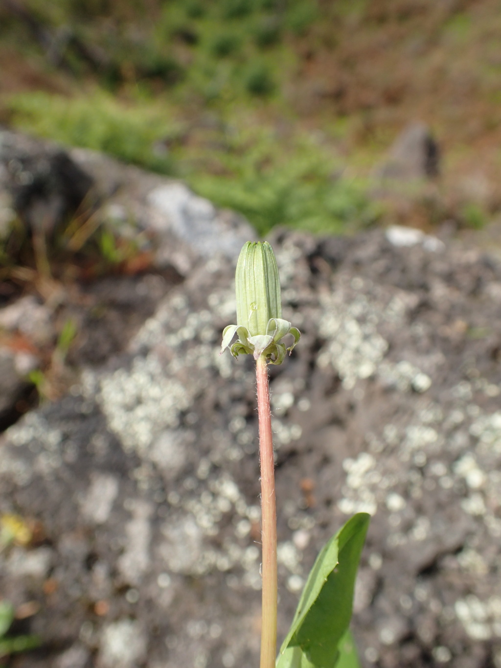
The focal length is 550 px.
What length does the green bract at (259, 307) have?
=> Roughly 0.7 inches at its longest.
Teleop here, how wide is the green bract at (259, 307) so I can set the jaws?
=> It measures about 0.3 inches.
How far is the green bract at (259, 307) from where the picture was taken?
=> Roughly 3.7 inches from the viewpoint.
